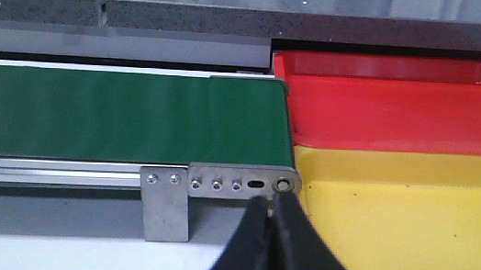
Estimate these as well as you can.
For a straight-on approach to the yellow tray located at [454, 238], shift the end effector 14 centimetres right and 16 centimetres down.
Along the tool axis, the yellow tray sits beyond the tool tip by 21 centimetres.
